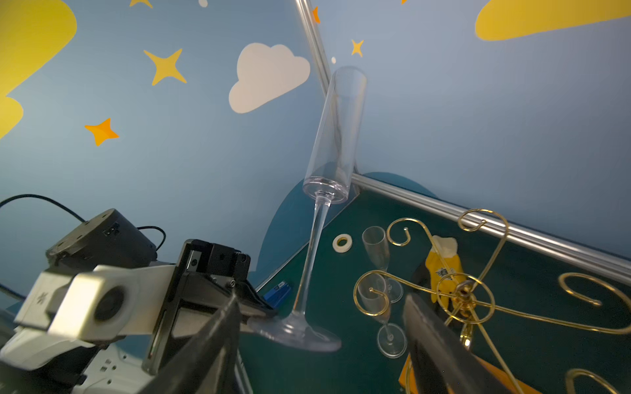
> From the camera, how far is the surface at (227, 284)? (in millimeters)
200 mm
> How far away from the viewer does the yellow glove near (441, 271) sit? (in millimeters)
583 mm
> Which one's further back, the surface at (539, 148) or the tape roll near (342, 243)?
the tape roll near (342, 243)
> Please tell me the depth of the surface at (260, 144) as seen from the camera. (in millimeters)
755 mm
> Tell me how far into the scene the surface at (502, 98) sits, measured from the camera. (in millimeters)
456 mm
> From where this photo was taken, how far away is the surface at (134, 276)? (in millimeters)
148 mm
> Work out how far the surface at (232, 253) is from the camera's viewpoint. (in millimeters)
235 mm
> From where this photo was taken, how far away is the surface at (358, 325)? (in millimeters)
581 mm
